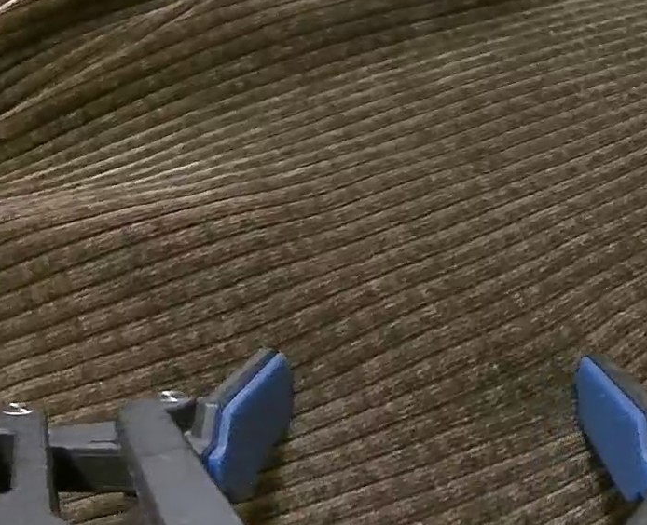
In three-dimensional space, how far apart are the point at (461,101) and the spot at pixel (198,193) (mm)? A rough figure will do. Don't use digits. eighty-eight millimetres
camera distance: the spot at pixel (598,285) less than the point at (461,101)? yes
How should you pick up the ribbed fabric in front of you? Pinch a fold gently and lift slowly.
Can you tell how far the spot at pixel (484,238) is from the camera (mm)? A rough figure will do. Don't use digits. one hundred eighty-five millimetres
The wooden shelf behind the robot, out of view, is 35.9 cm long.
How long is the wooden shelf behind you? 35.9 cm
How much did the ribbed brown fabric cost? I can't tell its price from the photo.
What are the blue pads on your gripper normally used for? Gripping and holding objects.
